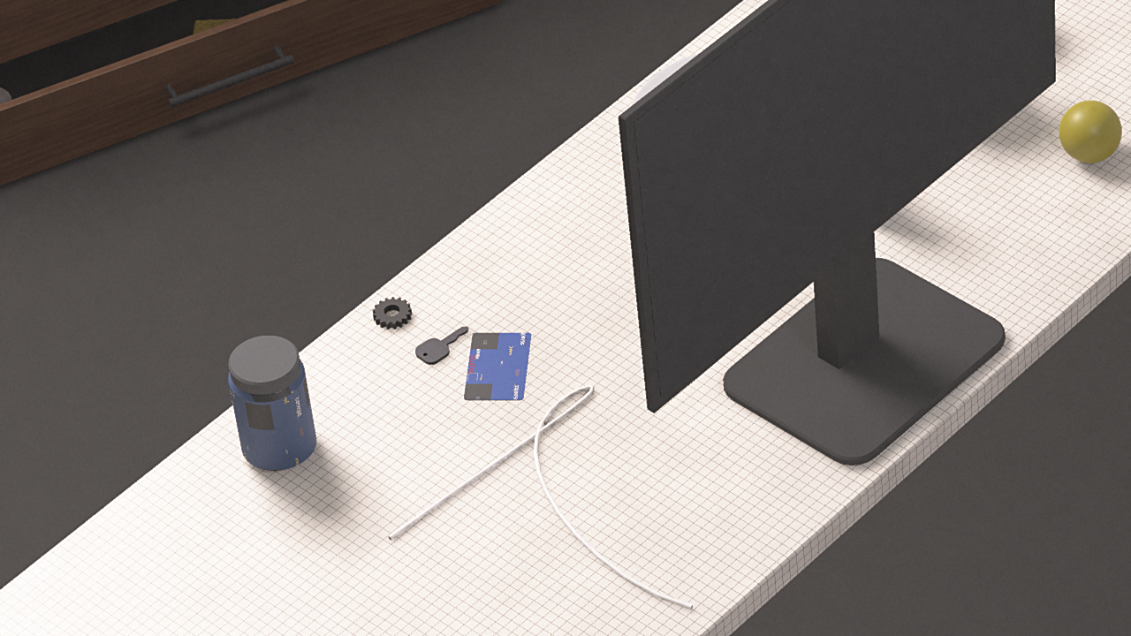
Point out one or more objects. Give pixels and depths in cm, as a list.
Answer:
- card (497, 366): 406.8 cm

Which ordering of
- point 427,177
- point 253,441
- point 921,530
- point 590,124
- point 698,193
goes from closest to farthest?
point 698,193 < point 253,441 < point 590,124 < point 921,530 < point 427,177

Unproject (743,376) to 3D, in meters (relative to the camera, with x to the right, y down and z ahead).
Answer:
(0.158, 0.052, 4.019)

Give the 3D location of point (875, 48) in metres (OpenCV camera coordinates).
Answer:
(0.260, -0.227, 3.800)

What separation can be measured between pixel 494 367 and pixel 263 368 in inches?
9.47

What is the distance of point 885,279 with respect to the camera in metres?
4.09

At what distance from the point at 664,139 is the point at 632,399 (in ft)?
1.50

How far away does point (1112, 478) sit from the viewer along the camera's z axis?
5136 mm

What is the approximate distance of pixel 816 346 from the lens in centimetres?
403.9

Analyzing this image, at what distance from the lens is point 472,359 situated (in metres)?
4.08

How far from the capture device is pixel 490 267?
4.16 meters

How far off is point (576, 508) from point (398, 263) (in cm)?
158.8

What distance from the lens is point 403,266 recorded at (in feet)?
18.00

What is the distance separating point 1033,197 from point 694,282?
53.5 centimetres

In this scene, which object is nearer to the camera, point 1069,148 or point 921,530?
point 1069,148

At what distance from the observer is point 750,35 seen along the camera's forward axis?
3649 millimetres

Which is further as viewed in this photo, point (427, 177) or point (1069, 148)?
point (427, 177)

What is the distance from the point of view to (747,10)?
14.421 feet
